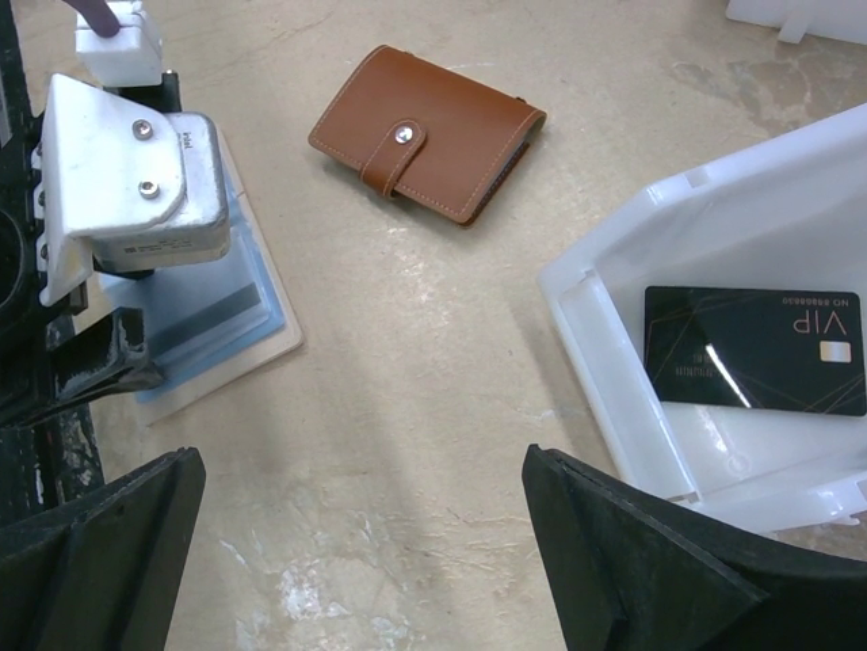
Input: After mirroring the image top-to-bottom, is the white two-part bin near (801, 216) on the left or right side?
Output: right
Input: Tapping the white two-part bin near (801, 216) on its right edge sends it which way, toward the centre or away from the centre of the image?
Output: toward the centre
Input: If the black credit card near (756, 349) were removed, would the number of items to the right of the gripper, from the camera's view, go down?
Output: yes
